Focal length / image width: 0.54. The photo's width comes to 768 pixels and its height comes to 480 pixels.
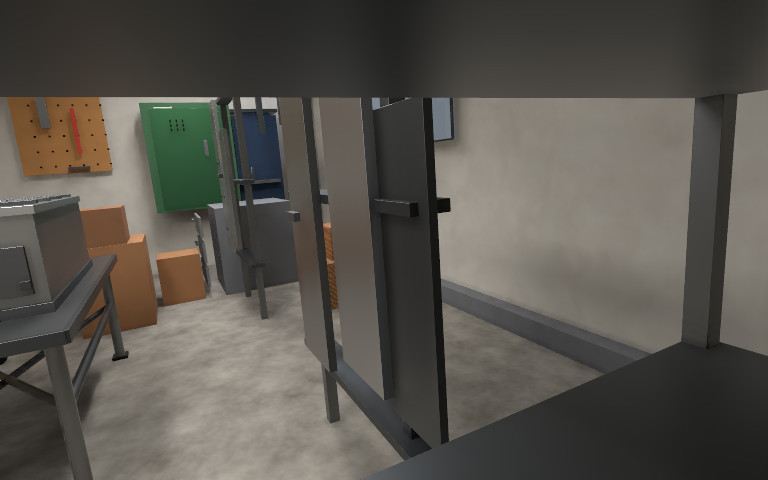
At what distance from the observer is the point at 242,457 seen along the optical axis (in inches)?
85.94

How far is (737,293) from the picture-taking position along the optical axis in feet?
6.992

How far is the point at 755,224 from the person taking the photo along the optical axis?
202.4 centimetres

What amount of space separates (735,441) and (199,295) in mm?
5106

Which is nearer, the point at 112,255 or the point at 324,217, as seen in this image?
the point at 112,255

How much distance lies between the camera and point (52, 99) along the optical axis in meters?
5.662

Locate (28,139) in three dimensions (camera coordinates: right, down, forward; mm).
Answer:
(-4686, -1325, 5602)

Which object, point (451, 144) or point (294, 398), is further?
point (451, 144)

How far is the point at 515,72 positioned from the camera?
0.514 metres

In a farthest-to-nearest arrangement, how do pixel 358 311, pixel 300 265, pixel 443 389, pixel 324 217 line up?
pixel 324 217 → pixel 300 265 → pixel 358 311 → pixel 443 389

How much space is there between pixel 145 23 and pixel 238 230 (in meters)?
4.065

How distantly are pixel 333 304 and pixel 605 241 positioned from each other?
2.590 m

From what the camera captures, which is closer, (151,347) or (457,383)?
(457,383)

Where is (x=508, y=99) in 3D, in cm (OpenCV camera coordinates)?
(96.8, -109.3, 330.5)

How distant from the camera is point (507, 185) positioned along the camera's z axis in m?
3.451

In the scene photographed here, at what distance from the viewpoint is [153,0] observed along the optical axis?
0.757 feet

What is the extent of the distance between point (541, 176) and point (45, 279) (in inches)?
119.95

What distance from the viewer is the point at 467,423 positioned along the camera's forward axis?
7.629 feet

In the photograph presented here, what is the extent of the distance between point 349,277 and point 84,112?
611.2 centimetres

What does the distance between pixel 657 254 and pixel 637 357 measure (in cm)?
62.8

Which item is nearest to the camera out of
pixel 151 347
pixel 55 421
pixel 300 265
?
pixel 300 265

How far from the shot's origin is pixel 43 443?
7.964ft

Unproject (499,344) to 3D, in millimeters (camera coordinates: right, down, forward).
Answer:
(886, 802, 3261)
